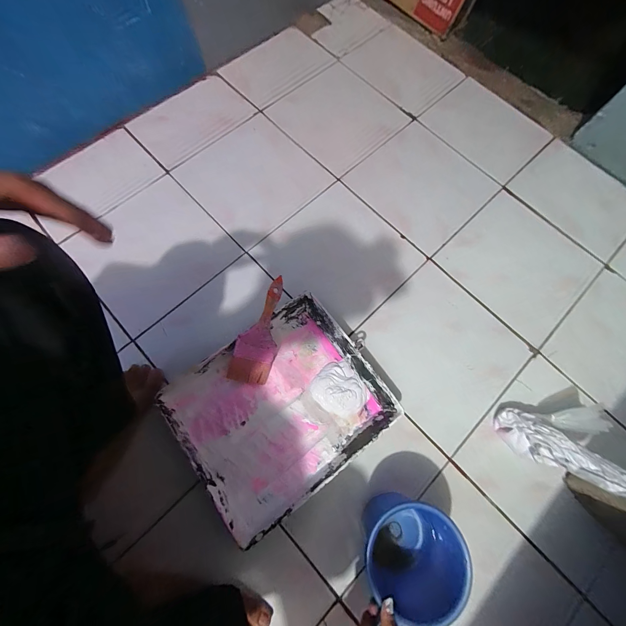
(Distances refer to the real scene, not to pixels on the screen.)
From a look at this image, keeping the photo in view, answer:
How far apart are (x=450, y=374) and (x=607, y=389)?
305 millimetres

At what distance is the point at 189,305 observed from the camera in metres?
0.603

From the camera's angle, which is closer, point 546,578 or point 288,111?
point 546,578

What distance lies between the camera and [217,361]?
536mm

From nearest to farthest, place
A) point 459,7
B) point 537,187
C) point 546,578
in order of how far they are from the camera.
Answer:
1. point 546,578
2. point 537,187
3. point 459,7

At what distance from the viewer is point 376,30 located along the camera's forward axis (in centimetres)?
84.4

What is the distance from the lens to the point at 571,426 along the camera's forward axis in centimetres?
50.8

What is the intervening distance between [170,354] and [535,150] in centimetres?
105.0

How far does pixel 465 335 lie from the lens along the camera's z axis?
0.606 m

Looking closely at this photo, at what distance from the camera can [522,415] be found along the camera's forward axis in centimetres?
51.9

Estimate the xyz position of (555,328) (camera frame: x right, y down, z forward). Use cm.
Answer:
(52.6, 3.3, 61.3)

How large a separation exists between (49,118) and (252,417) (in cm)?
77.9

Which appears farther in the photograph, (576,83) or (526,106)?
(576,83)

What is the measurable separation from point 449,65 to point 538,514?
1135 millimetres

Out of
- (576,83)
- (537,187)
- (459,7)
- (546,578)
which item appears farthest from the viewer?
(576,83)

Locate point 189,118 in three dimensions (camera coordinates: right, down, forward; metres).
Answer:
(-0.321, -0.508, 0.737)

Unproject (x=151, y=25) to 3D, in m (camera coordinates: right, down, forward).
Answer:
(-0.372, -0.659, 0.648)

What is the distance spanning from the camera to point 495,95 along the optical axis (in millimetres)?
801

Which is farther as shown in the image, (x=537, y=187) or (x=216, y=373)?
(x=537, y=187)

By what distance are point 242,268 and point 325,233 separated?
21.0 cm

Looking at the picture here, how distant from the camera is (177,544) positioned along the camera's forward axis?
1.851ft

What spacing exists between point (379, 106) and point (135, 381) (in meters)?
0.903

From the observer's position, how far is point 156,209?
679mm
